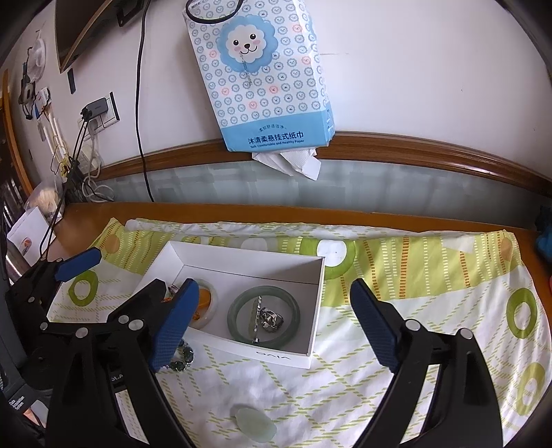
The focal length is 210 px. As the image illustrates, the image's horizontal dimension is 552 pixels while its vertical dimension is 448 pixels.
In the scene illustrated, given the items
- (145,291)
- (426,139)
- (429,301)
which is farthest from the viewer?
(426,139)

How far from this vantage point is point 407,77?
214 millimetres

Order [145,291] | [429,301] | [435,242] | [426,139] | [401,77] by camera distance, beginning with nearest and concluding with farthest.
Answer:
[145,291], [429,301], [435,242], [401,77], [426,139]

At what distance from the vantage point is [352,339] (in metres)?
0.166

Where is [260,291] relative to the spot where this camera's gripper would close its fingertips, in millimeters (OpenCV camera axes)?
(-15, 33, 88)

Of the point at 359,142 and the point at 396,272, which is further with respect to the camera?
the point at 359,142

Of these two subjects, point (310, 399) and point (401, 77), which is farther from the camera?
point (401, 77)

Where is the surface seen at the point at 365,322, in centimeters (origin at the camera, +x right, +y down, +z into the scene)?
(4.3, 4.5, 8.5)

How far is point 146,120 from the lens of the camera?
38.1 centimetres

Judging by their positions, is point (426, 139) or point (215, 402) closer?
point (215, 402)

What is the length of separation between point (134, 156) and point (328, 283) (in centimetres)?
54.5

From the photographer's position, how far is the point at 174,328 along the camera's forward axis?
0.253 feet

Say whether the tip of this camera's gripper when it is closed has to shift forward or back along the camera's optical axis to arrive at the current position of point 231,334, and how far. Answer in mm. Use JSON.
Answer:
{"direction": "forward", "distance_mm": 51}

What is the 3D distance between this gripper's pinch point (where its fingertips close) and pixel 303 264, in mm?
79

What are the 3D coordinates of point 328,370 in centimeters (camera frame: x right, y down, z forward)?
(4.7, 12.4, 14.8)

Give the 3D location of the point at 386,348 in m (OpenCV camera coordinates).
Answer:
(0.043, 0.046, 0.063)

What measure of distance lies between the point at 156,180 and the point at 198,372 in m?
0.461

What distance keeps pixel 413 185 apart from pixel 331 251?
0.236m

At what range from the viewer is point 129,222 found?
0.356 metres

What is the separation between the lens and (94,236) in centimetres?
39.2

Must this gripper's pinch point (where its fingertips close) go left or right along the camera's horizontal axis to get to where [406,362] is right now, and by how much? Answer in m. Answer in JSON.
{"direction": "right", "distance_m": 0.040}

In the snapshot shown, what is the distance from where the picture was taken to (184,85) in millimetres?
317

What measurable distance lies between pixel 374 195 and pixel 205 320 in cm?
34.7

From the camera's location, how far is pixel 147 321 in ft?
0.229

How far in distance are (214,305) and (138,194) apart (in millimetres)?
485

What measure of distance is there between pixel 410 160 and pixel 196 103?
0.386 metres

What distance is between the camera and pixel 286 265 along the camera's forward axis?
0.210 m
